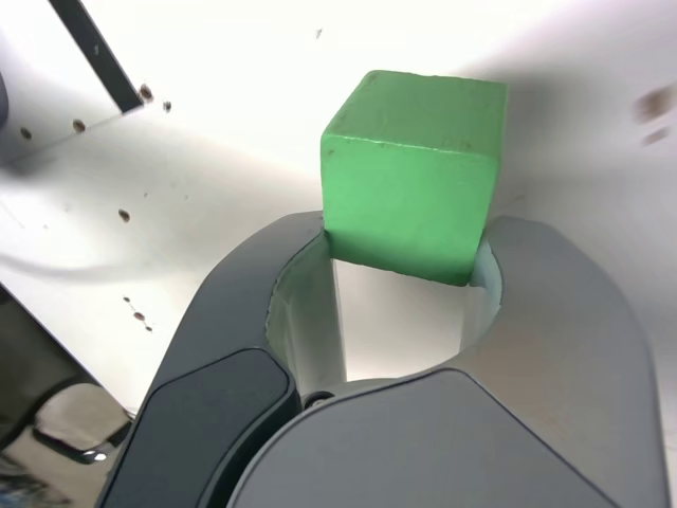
Find the distance between the surface at (562, 218) and the surface at (485, 57).
0.090m
What's the distance to the surface at (562, 218) from the camera position?
0.209m
Next, the distance between the surface at (653, 319) and the surface at (198, 232).
0.286m
Depth estimate for the surface at (198, 232), please.
0.291m
Depth to the surface at (559, 18), please.
0.161m
Q: distance between the surface at (559, 18) and the surface at (91, 407)?
1.383m
Tell me the distance from the camera to the surface at (653, 319).
0.228m
Please report the distance between the lens and the surface at (188, 31).
0.207m
